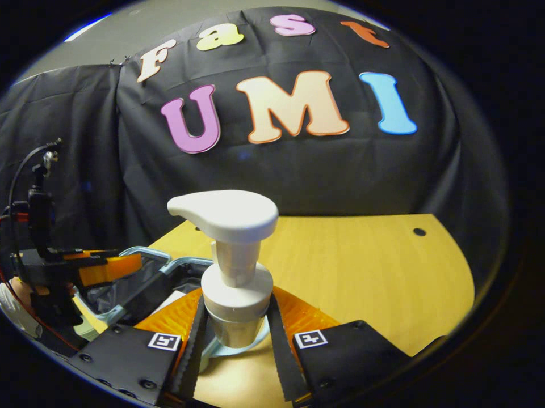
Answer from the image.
How much more remote from the camera is pixel <158, 111> than the white pump bottle at <237, 265>? Answer in a sentence. The additional distance from the camera to pixel <158, 111>, beyond the white pump bottle at <237, 265>, is 58.1 cm.
Pixel <150, 191> — depth? Answer in a sentence. Pixel <150, 191> lies at roughly 84.1 cm from the camera.
Work out which of the suitcase at <145, 283> and pixel <355, 115> is closer to the camera. Answer in a sentence. Of the suitcase at <145, 283> and pixel <355, 115>, the shallower in depth is the suitcase at <145, 283>.
